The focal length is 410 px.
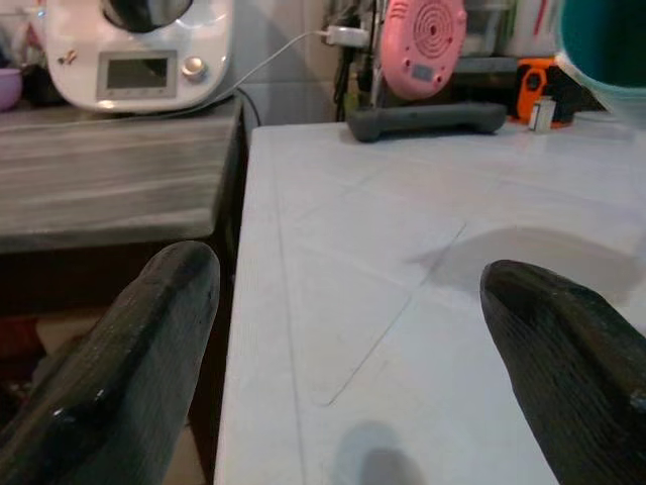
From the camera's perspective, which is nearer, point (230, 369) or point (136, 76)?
point (230, 369)

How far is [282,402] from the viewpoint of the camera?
16.0 cm

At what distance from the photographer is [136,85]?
2.064 feet

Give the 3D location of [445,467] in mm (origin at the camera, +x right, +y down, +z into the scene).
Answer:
(40, 76, 135)

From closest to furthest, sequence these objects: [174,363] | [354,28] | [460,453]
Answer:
[174,363] < [460,453] < [354,28]

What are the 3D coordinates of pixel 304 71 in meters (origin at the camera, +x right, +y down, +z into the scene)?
(-0.055, -0.401, 0.946)

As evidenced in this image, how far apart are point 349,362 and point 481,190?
243 millimetres

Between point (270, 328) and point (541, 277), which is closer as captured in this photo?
point (541, 277)

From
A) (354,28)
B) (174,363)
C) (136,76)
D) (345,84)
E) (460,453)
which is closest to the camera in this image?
(174,363)

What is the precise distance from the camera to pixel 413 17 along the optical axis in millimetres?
534

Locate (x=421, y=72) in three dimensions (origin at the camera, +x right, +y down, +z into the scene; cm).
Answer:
(13.1, -23.7, 56.3)

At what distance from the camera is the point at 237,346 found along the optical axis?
188 millimetres

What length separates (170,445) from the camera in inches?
2.82

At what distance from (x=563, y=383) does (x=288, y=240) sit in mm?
223

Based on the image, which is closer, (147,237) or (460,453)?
(460,453)

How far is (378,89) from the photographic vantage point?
2.011ft

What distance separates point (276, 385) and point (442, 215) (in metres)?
0.199

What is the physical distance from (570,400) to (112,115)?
74.9cm

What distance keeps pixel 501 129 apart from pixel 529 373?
565 millimetres

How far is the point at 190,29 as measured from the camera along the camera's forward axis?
2.168ft

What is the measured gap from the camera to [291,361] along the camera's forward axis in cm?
18.0

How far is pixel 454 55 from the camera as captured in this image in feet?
1.922

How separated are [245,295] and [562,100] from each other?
55.7cm
